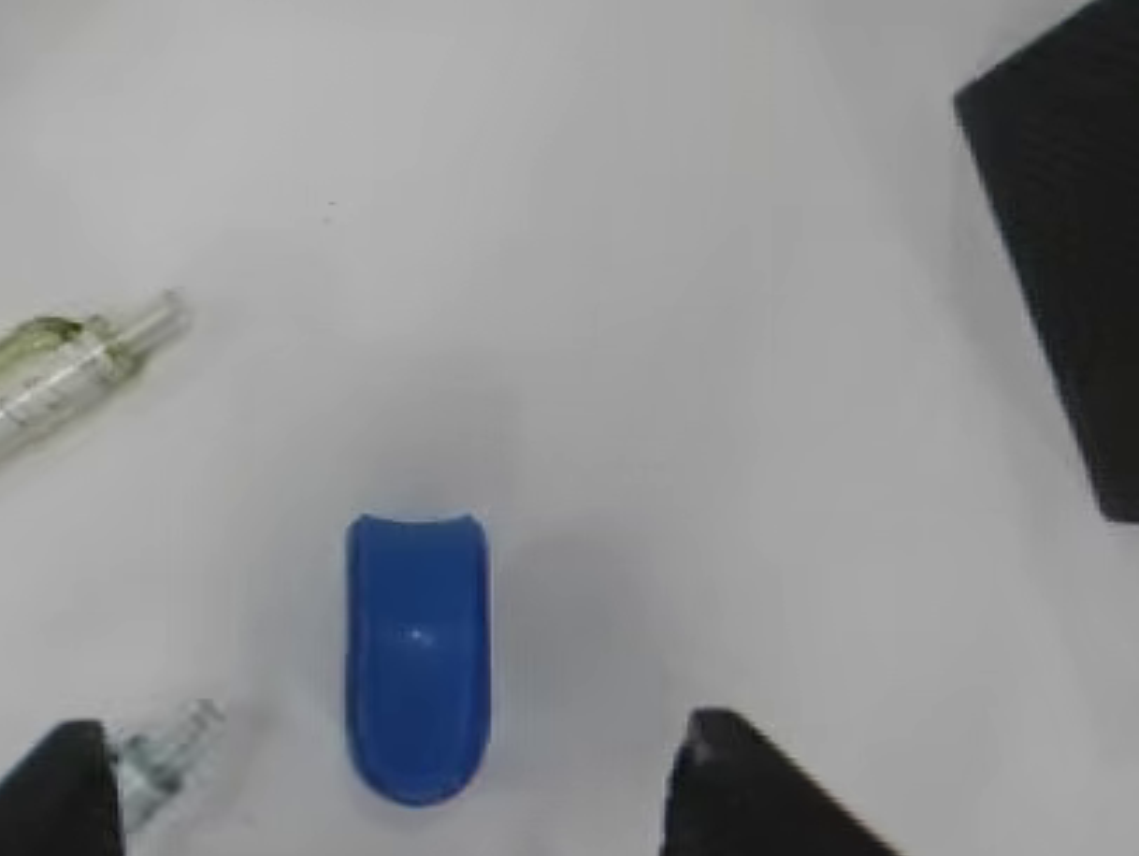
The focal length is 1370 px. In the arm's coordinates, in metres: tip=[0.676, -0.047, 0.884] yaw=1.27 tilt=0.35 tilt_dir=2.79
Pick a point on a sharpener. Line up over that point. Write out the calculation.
Sharpener: pixel (422, 646)
Going straight down, the gripper lands at: (368, 621)
Error right in the image ≈ 0.007 m
Error up in the image ≈ -0.003 m
Image right, in the arm's axes = (cos(yaw), sin(yaw)) = (cos(1.27), sin(1.27)) = (0.296, 0.955)
Image up, in the arm's axes = (-sin(yaw), cos(yaw)) = (-0.955, 0.296)
Move = error right × image right + error up × image up = 0.007 × (0.296, 0.955) + (-0.003) × (-0.955, 0.296) = (0.005, 0.006) m
Goal = tip + move = (0.676, -0.047) + (0.005, 0.006) = (0.681, -0.041) m
Length of the move = √(0.005² + 0.006²) = 0.008 m
Lined up already (within 0.02 m)? 0.008 < 0.02, so yes
